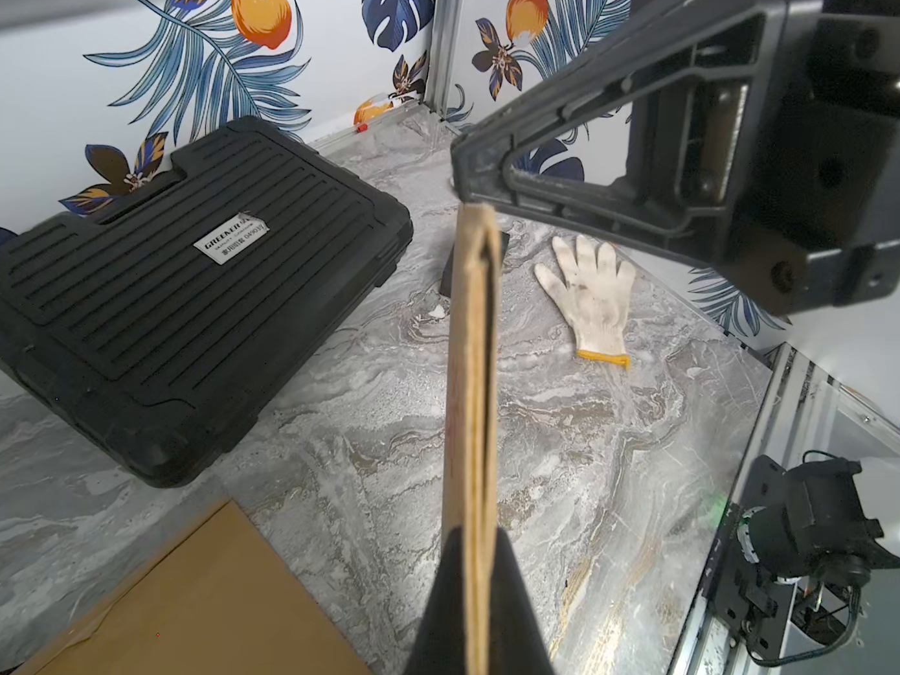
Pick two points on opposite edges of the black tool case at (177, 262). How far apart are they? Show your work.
Real size: about 36.0 cm
Edge pixels: (48, 405), (289, 140)
Size in pixels = sqrt((289 - 48)^2 + (405 - 140)^2) = 358 px
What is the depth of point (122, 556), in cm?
35.5
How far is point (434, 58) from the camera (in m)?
0.80
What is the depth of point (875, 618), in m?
0.46
